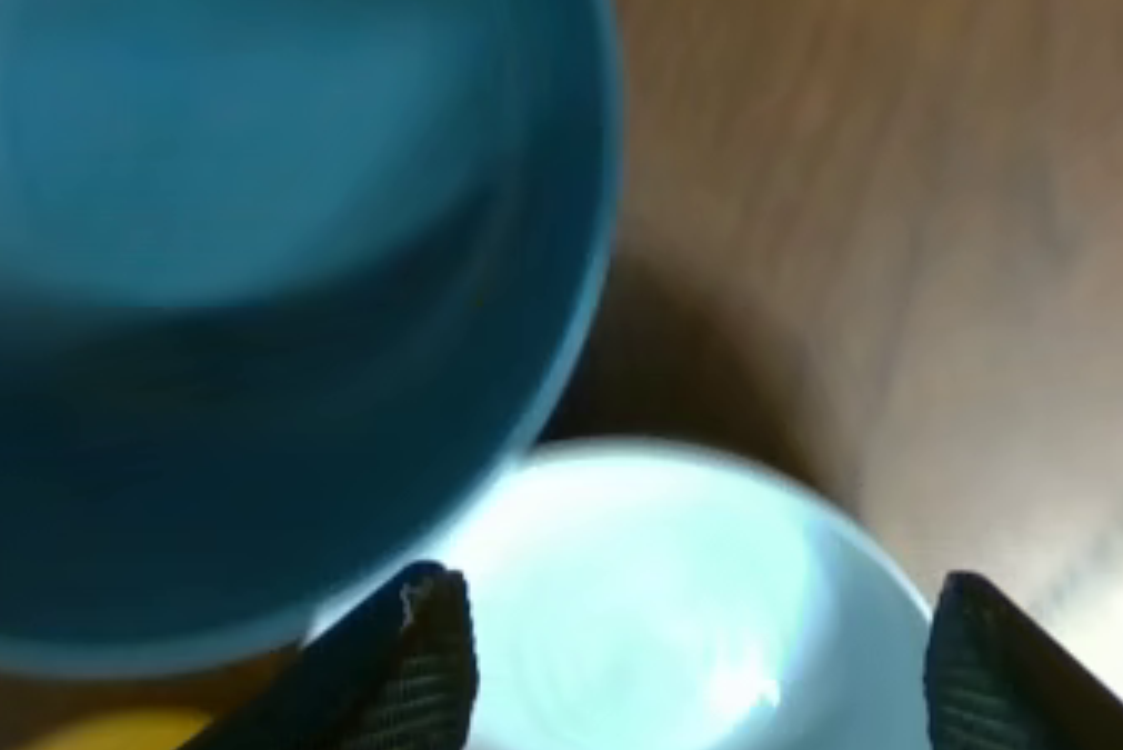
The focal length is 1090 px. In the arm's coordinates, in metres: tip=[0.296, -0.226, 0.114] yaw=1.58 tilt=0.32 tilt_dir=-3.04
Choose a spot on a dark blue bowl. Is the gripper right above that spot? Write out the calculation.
Dark blue bowl: at (121, 38)
Going straight down, the gripper lands at: (708, 369)
Gap right in the image: about -0.115 m
Gap up in the image: about 0.065 m
Image right, in the arm's axes = (cos(yaw), sin(yaw)) = (cos(1.58), sin(1.58)) = (-0.009, 1.000)
Image up, in the arm's axes = (-sin(yaw), cos(yaw)) = (-1.000, -0.009)
Move = gap right * image right + gap up * image up = -0.115 * (-0.009, 1.000) + 0.065 * (-1.000, -0.009) = (-0.064, -0.116) m
New position = tip + move = (0.296, -0.226) + (-0.064, -0.116) = (0.232, -0.342) m
Length of the move = sqrt((-0.064)^2 + (-0.116)^2) = 0.132 m
Lined up (within 0.02 m)? 0.132 >= 0.02, so no
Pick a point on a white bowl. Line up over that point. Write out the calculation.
White bowl: at (701, 615)
Going straight down, the gripper lands at: (708, 369)
Gap right in the image: about 0.000 m
Gap up in the image: about -0.052 m
Image right, in the arm's axes = (cos(yaw), sin(yaw)) = (cos(1.58), sin(1.58)) = (-0.009, 1.000)
Image up, in the arm's axes = (-sin(yaw), cos(yaw)) = (-1.000, -0.009)
Move = gap right * image right + gap up * image up = 0.000 * (-0.009, 1.000) + (-0.052) * (-1.000, -0.009) = (0.052, 0.000) m
New position = tip + move = (0.296, -0.226) + (0.052, 0.000) = (0.348, -0.226) m
Length of the move = sqrt(0.052^2 + 0.000^2) = 0.052 m
Lined up before moving (within 0.02 m)? 0.052 >= 0.02, so no
